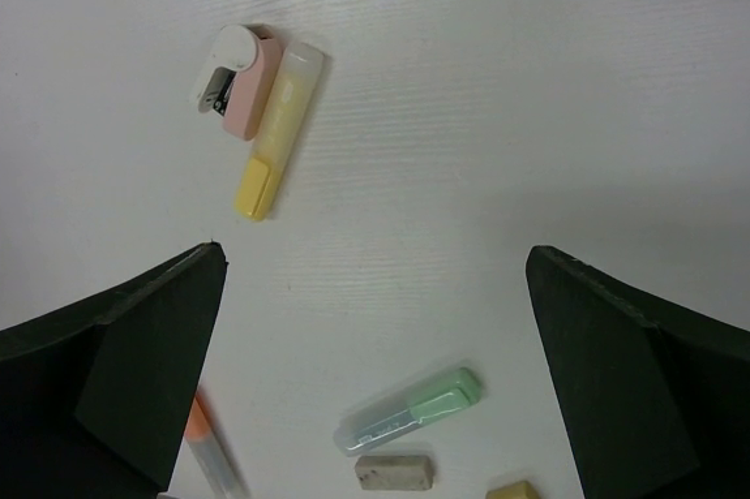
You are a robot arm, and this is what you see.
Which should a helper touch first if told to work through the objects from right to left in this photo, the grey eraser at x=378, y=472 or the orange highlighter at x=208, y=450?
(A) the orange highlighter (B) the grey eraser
B
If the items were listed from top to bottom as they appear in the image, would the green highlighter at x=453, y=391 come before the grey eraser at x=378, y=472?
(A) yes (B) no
A
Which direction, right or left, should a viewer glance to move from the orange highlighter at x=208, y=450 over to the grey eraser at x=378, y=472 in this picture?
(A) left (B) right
B
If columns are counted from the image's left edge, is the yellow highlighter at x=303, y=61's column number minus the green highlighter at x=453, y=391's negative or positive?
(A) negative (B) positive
A
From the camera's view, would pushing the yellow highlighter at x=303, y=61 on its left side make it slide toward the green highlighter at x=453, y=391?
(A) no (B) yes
B
